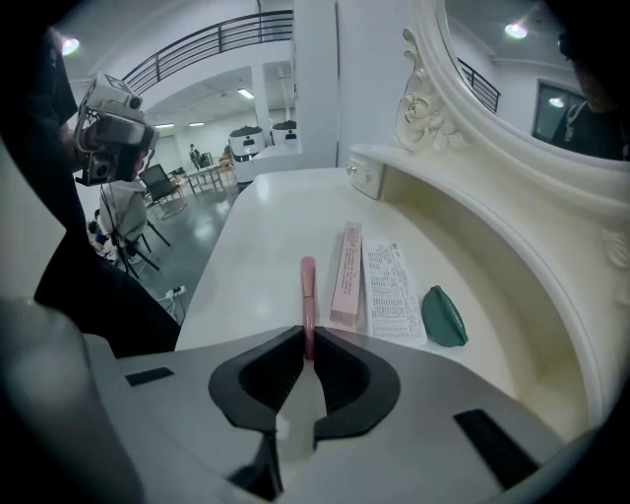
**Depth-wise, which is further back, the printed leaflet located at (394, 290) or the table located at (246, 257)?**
the table

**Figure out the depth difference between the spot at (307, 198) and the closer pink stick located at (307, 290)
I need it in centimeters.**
around 17.3 centimetres

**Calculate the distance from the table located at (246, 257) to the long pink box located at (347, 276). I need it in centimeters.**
around 12.8 centimetres

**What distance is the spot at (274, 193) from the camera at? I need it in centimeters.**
around 33.7 centimetres

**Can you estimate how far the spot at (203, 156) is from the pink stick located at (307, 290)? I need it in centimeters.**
around 515.4 centimetres

